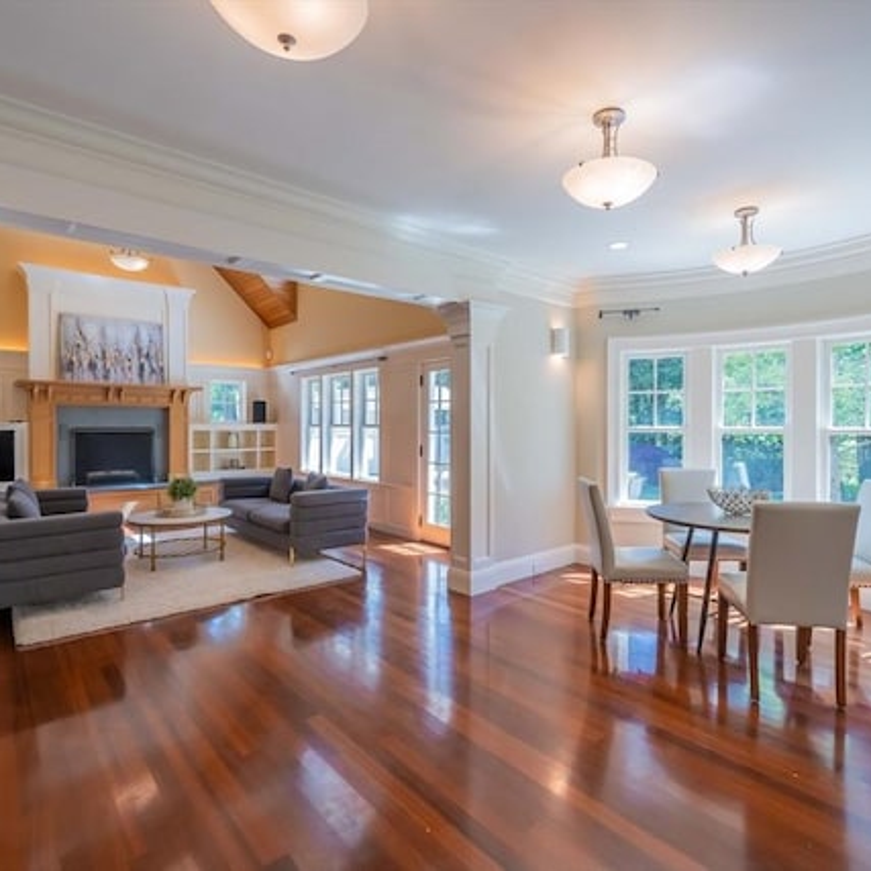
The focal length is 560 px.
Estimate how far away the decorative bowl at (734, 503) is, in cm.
342.4
